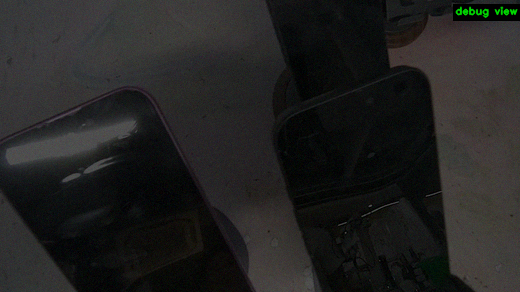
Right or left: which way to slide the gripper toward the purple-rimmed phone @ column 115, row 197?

The purple-rimmed phone @ column 115, row 197? left.

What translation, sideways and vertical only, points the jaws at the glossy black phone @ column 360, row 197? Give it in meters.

0.032m to the right and 0.000m up.

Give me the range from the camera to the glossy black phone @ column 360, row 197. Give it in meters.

0.131m, roughly.

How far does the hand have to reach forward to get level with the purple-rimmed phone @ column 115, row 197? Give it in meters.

Estimated 0.048m.

